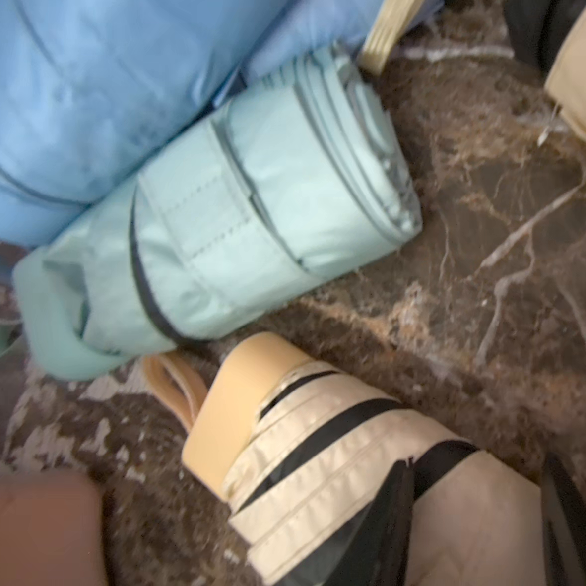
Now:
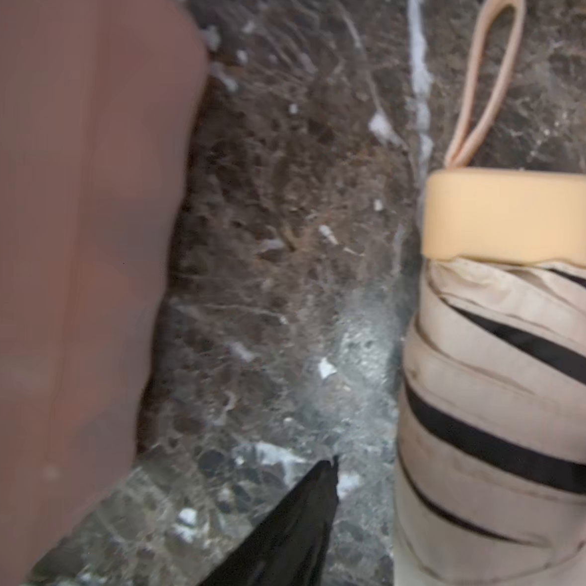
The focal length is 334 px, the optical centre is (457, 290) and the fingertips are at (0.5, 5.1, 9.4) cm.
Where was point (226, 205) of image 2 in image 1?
[161, 566]
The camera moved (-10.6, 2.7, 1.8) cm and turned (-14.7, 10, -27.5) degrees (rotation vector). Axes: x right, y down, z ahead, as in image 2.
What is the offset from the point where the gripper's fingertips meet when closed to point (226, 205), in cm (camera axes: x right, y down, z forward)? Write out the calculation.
Match in image 1: (161, 566)
Lens distortion: small
Corrected for the turn = (161, 566) rotated by (14.7, -10, 27.5) degrees = (-5, 305)
Shift in x = -5 − 226 = -231 px
Pixels from centre = -5 − 457 = -462 px
Depth = (focal length × move right − pixels from centre × move ahead) / shift = (334 × (-10.6) − (-462) × 1.8) / (-231) = (-3540.4 − (-831.6)) / (-231) = -2708.8 / (-231) = 11.7 cm
Right of the camera ≈ -8.1 cm
Down from the camera ≈ -2.8 cm
From the fingertips = (right, down, depth) − fingertips = (-8.1, -2.8, 11.7) − (0.5, 5.1, 9.4) = (-8.6, -7.9, 2.3) cm
Between the fingers? no
